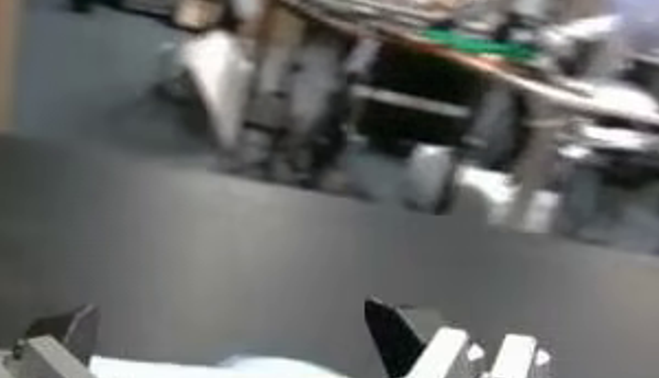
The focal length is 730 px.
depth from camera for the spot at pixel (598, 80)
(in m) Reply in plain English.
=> From the lens, the spot at pixel (598, 80) is about 1.831 metres away.
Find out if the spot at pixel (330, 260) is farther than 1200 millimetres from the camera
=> No
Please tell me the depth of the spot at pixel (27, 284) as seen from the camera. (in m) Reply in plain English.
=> The spot at pixel (27, 284) is at a depth of 0.372 metres.
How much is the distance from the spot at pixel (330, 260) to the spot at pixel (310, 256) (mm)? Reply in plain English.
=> The spot at pixel (330, 260) and the spot at pixel (310, 256) sit about 14 millimetres from each other.
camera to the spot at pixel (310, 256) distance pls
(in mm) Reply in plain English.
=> From the lens, the spot at pixel (310, 256) is about 514 millimetres away.
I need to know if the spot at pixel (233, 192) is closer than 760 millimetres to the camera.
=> Yes
